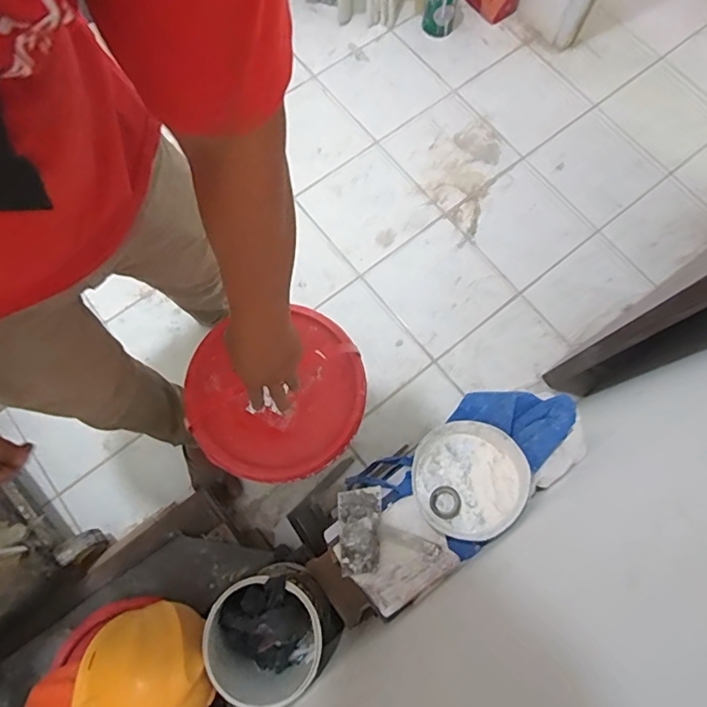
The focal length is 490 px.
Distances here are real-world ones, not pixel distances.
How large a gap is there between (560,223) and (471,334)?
43.6cm

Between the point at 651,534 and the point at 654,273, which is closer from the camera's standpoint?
the point at 651,534

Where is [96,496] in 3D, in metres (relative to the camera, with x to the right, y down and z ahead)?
(-0.611, 0.340, 1.153)

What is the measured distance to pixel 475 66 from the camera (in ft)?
5.26

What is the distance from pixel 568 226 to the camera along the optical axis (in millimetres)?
1391

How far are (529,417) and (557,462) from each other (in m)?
0.08

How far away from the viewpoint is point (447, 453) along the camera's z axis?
31.77 inches

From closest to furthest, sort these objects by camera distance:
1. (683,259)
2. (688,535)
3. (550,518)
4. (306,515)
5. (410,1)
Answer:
1. (688,535)
2. (550,518)
3. (306,515)
4. (683,259)
5. (410,1)

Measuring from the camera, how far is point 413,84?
5.092ft

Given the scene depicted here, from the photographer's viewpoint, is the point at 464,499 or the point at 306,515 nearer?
the point at 464,499

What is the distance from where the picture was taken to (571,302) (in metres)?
1.38

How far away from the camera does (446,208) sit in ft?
4.52

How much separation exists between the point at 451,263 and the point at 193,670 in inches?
42.37

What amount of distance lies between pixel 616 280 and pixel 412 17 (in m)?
1.08

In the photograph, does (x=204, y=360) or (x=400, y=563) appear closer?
(x=400, y=563)

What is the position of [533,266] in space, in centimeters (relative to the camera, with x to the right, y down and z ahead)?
(49.6, -23.9, 133.7)

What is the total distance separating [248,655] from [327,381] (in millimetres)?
491

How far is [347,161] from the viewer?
4.563 feet

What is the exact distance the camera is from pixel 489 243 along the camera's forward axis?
1.36 m

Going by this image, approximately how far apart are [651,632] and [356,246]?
40.04 inches

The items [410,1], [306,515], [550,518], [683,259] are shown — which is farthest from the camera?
[410,1]

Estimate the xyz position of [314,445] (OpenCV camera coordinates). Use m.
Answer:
(-0.065, 0.155, 0.815)

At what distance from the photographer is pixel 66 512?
1137mm
